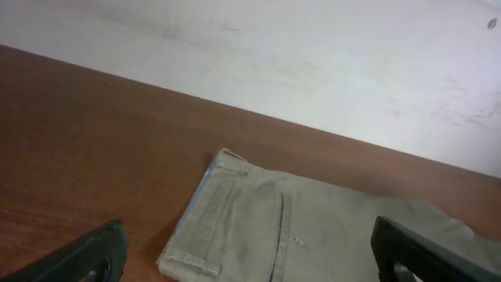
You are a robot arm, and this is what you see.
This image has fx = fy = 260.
The straight-line distance between the gripper tips and the waistband at (223,207) is 25 cm.
